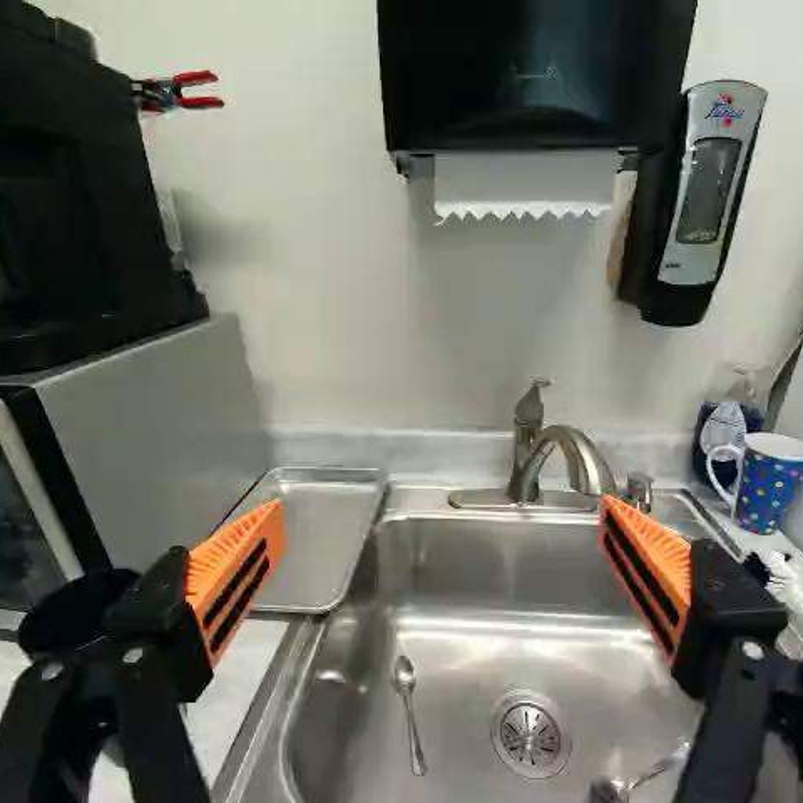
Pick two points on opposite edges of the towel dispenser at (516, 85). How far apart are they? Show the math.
Actual size ≈ 28.8 cm
Edges: (382, 85), (680, 85)
Size in pixels = 680 − 382 = 298 px
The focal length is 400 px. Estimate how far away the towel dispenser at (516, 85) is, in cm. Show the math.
Distance = focal length × actual size / size in pixels = 400 × 28.8 / 298 = 38.7 cm
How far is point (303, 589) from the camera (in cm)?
52.8
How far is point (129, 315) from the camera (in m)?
0.473
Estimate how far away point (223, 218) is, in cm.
64.9
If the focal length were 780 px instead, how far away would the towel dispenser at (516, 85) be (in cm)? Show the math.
Distance = focal length × actual size / size in pixels = 780 × 28.8 / 298 = 75.4 cm
